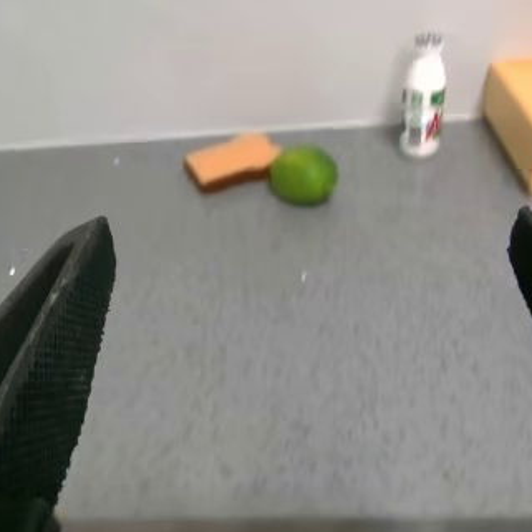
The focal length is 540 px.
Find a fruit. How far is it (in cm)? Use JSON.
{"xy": [304, 171], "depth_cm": 59.6}
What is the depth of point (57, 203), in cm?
68.1
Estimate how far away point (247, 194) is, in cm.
65.9
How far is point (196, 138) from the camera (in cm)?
78.8
